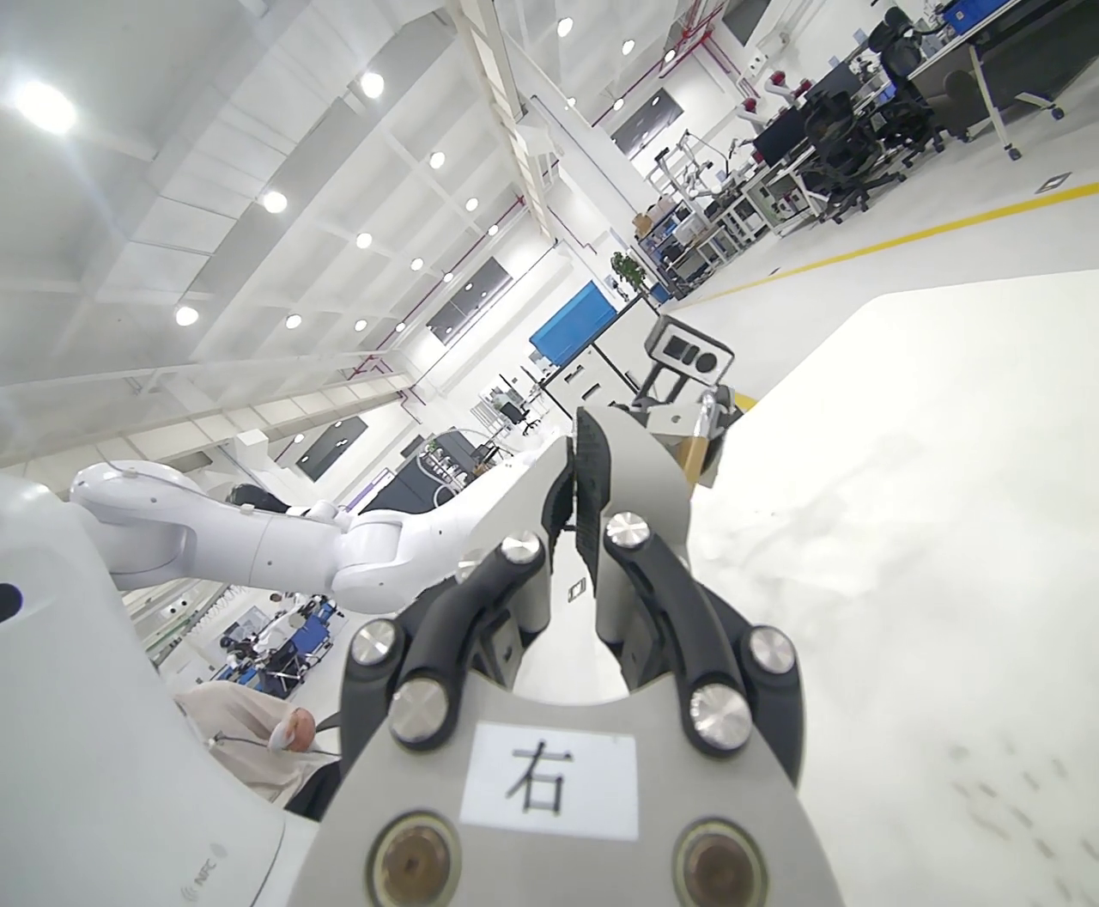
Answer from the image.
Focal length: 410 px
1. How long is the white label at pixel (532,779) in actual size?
2.2 cm
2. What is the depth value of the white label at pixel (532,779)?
5.1 cm
